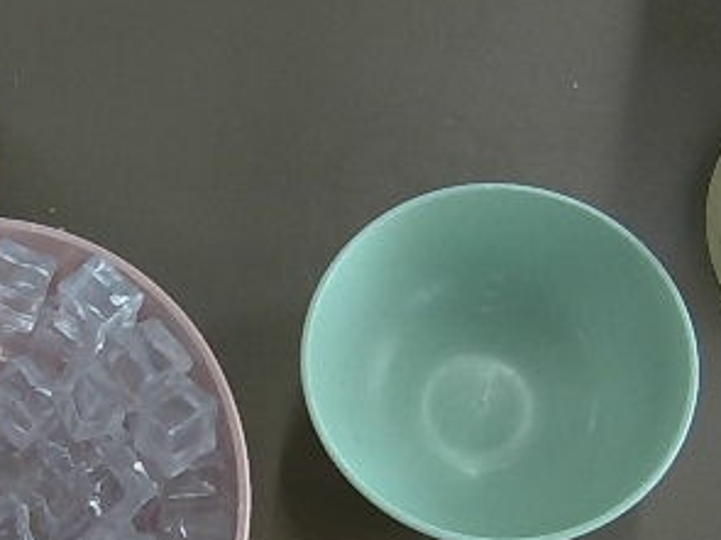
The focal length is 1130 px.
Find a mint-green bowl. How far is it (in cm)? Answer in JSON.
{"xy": [499, 348], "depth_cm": 43.6}
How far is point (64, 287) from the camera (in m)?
0.366
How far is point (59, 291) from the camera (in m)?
0.366
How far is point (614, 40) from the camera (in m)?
0.488
